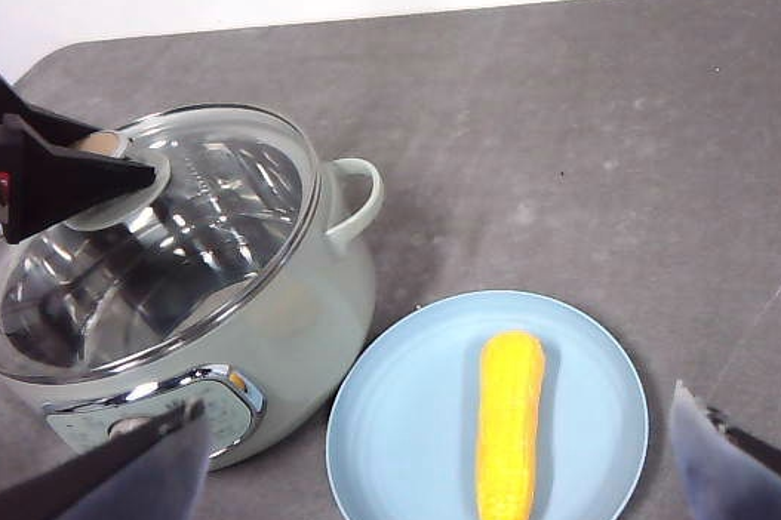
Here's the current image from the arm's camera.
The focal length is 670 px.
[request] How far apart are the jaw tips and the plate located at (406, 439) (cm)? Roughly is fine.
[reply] I estimate 32 cm.
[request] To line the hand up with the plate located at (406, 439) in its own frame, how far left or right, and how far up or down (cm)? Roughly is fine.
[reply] Go 3 cm to the left and 18 cm down.
